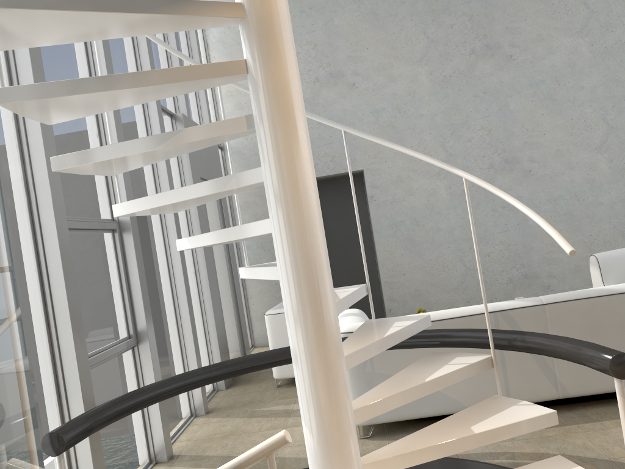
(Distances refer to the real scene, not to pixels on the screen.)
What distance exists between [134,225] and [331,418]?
222cm

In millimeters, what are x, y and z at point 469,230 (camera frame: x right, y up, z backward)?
(2026, 51, -7006)

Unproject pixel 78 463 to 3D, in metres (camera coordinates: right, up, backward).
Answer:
(-1.15, -1.12, -2.65)

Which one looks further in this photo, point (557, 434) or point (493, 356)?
point (557, 434)

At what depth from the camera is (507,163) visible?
22.9 feet

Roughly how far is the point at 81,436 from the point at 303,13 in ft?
20.5

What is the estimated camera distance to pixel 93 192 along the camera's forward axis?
336 cm

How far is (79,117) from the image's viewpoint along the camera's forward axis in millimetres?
2243

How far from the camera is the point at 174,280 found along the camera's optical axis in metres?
4.48

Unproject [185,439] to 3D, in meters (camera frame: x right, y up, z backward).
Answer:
(-0.92, -1.49, -3.93)

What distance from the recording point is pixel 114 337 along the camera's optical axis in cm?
333

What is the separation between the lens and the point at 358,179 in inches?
294

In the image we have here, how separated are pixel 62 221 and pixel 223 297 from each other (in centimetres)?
318

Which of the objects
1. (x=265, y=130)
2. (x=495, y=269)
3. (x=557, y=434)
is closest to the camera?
(x=265, y=130)

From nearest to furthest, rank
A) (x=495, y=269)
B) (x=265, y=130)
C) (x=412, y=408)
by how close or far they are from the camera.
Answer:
(x=265, y=130)
(x=412, y=408)
(x=495, y=269)

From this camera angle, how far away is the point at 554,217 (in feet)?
22.7

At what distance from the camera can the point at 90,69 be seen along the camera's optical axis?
358 centimetres

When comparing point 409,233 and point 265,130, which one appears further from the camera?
point 409,233

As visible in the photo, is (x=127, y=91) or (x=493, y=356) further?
(x=493, y=356)

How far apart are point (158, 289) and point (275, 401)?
4.45ft

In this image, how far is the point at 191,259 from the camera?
5.17m

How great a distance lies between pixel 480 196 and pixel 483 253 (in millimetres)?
742

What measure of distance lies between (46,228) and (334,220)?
5.08 m
